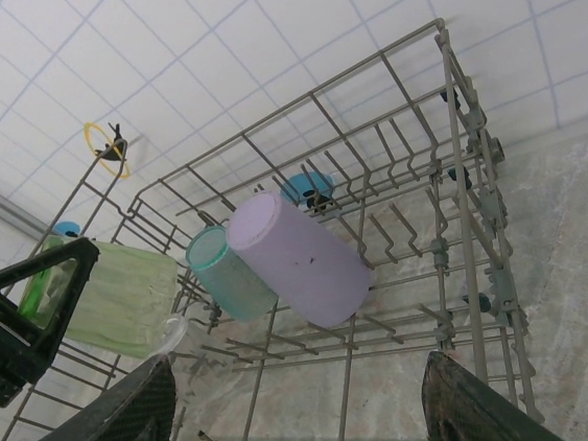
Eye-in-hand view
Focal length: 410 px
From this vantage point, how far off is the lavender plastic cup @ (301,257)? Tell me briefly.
Estimated at 351 mm.
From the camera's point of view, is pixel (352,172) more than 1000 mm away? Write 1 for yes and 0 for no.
0
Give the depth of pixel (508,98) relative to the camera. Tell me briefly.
Approximately 438 mm.
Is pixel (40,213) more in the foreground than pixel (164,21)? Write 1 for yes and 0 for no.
0
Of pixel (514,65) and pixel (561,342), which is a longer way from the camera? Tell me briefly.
Pixel (514,65) is further away.
